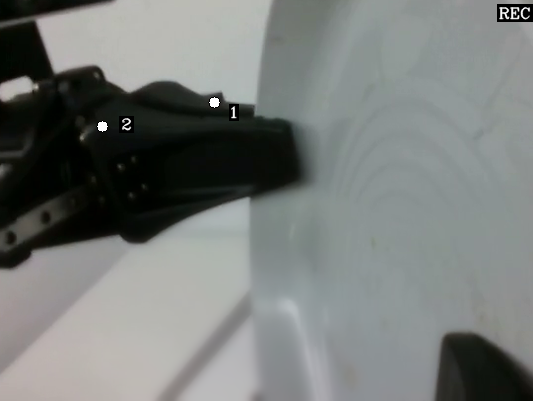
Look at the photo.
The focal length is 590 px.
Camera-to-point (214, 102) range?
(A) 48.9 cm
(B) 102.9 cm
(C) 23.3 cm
C
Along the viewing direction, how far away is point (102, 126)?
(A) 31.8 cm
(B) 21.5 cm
B
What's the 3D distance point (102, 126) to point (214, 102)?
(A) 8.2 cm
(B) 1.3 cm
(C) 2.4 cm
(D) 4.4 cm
D
